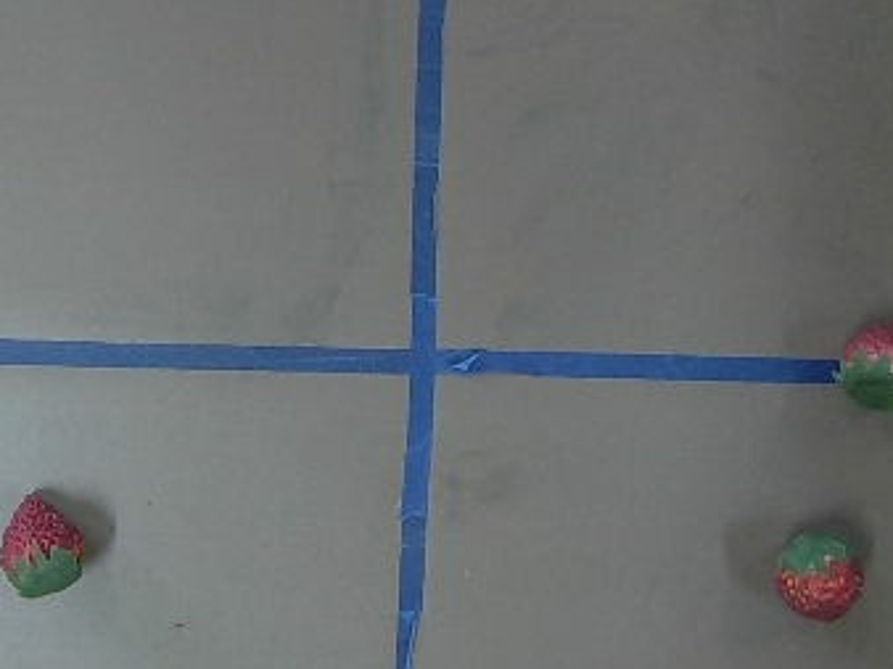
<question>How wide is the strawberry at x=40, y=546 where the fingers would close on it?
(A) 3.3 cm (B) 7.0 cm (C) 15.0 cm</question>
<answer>A</answer>
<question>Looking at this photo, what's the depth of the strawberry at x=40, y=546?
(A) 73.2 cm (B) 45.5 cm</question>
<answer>B</answer>
